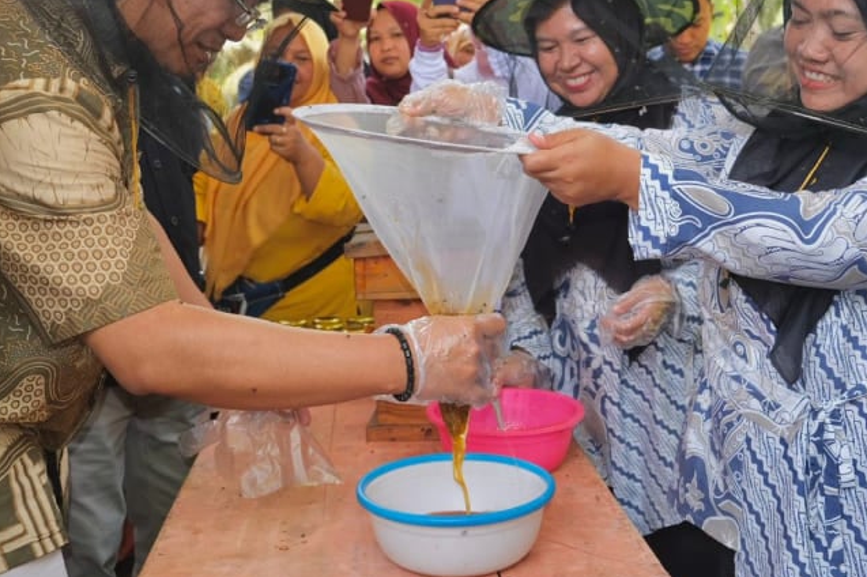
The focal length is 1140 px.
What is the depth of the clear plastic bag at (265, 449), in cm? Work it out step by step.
Endpoints: (193, 453), (312, 432)
True span ≈ 24.1 cm
Span in pixels = √((312 - 193)² + (453 - 432)²) = 121 px
Depth = focal length × true span / span in pixels = 1140 × 24.1 / 121 = 227.1 cm
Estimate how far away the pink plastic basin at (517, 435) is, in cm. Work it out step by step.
Endpoints: (427, 406), (574, 438)
True span ≈ 31.0 cm
Span in pixels = √((574 - 427)² + (438 - 406)²) = 150 px
Depth = focal length × true span / span in pixels = 1140 × 31.0 / 150 = 235.6 cm
